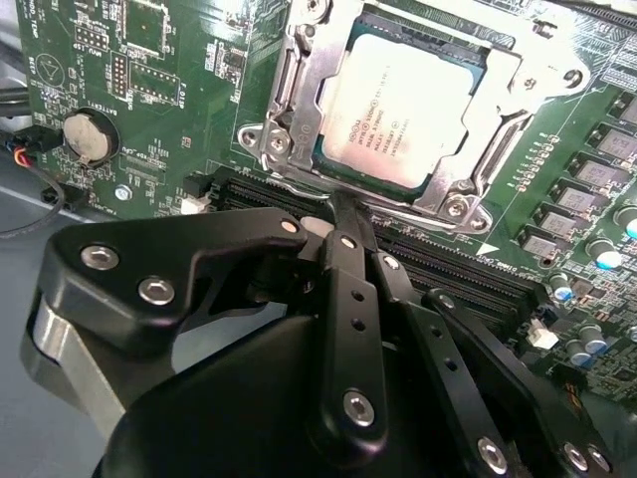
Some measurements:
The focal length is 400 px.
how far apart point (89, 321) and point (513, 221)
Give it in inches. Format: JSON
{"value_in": 5.6}
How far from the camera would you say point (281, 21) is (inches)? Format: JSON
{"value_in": 5.1}
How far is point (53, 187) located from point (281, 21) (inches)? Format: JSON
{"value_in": 4.8}
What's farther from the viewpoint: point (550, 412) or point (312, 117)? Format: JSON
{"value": "point (312, 117)"}
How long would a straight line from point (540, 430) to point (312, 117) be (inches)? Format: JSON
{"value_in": 4.4}
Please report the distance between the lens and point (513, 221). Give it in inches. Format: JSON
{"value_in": 5.9}
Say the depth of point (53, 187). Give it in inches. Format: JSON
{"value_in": 6.7}
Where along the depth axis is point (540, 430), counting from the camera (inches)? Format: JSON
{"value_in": 3.4}
